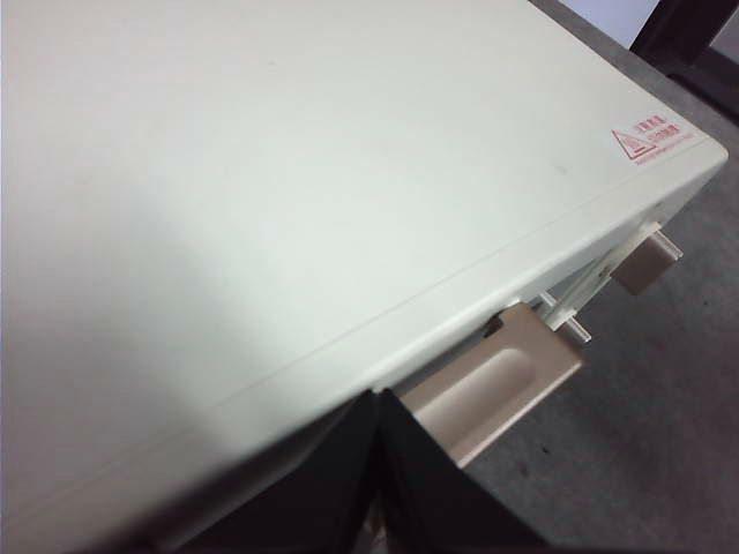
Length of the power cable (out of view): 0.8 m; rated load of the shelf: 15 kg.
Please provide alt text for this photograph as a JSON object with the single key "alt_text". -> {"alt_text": "A close view of a large, smooth white panel with a red warning label near one corner, and brownish parts beneath its edge above a dark grey surface."}
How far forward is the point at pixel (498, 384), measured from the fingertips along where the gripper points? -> In the gripper's forward direction, the gap from the tips to the point at pixel (498, 384) measures 1.8 cm.
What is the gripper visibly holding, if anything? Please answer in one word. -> Nothing
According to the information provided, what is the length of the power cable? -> The power cable is 0.8 m long.
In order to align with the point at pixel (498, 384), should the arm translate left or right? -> To center on the point at pixel (498, 384), the arm must translate right.
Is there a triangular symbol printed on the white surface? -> Yes, there is.
